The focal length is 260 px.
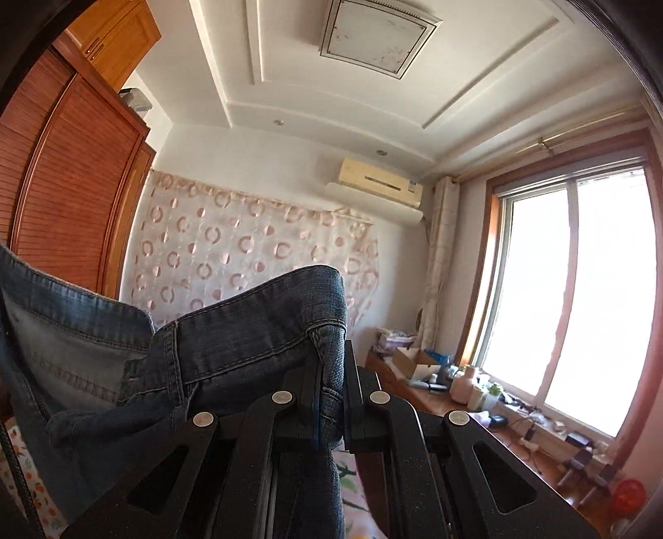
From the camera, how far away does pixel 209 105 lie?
171.0 cm

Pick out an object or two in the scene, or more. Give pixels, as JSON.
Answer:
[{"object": "window", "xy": [571, 290]}]

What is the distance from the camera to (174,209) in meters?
2.04

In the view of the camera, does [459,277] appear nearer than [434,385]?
No

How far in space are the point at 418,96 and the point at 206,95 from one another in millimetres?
1634

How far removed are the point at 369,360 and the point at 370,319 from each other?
38.1 cm

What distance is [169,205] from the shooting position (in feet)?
6.67

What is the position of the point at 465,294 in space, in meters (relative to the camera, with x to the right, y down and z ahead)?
(1.129, 0.087, 1.970)

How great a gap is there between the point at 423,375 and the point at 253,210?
1.94 m

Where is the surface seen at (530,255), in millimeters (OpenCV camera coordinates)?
(1451, -208, 1475)

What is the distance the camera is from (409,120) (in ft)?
5.27

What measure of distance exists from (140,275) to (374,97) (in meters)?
2.45

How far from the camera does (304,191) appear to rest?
2.28 meters

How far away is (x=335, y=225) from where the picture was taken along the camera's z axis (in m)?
2.33

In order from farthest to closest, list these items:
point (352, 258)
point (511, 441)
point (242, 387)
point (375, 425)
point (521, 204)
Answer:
point (352, 258)
point (521, 204)
point (511, 441)
point (242, 387)
point (375, 425)

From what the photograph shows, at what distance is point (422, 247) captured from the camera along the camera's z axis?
2489 mm

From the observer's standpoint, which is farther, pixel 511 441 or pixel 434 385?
pixel 434 385

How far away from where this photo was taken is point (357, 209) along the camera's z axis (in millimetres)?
2389
